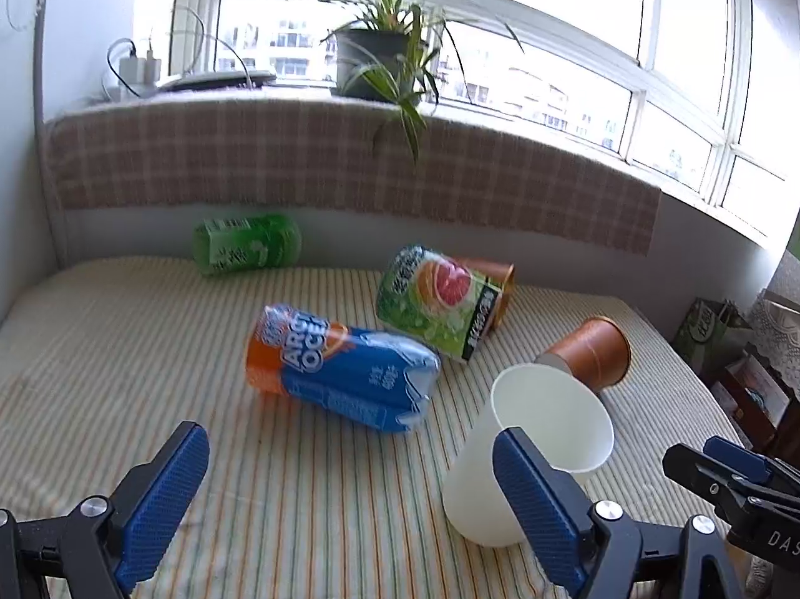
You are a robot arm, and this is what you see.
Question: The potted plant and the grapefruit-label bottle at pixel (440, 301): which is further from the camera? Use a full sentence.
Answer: Of the potted plant and the grapefruit-label bottle at pixel (440, 301), the camera is farther from the potted plant.

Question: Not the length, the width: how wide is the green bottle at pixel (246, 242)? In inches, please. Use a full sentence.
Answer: Side to side, the width of the green bottle at pixel (246, 242) is about 2.4 inches.

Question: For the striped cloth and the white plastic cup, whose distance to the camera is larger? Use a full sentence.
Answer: Of the striped cloth and the white plastic cup, the more remote from the camera is the striped cloth.

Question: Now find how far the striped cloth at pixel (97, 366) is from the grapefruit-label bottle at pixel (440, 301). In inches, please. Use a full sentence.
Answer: The actual distance between the grapefruit-label bottle at pixel (440, 301) and the striped cloth is close to 11.5 inches.

